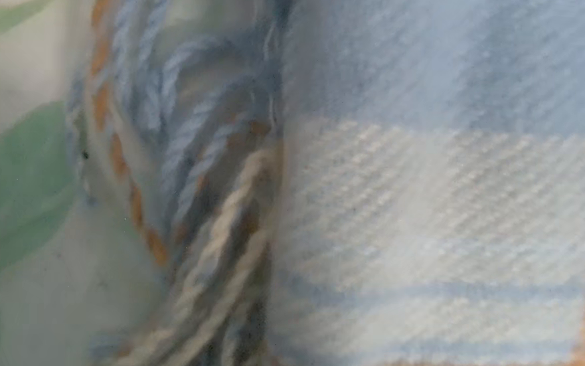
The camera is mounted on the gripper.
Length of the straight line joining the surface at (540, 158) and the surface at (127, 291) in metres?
approximately 0.084 m
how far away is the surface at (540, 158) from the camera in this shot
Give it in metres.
approximately 0.087 m
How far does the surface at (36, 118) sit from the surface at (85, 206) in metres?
approximately 0.019 m
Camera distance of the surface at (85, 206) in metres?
approximately 0.088 m
